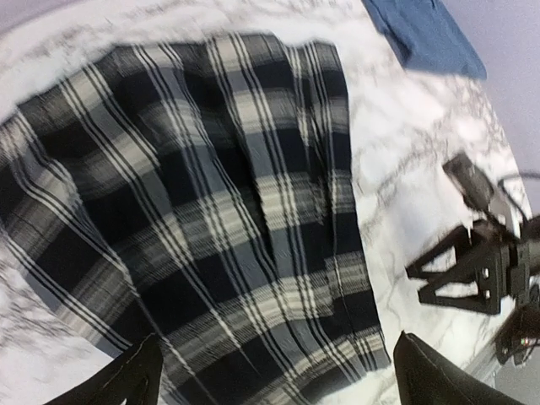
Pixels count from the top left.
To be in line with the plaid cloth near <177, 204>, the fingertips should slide 7cm to the left.
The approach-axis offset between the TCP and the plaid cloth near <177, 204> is 13cm.
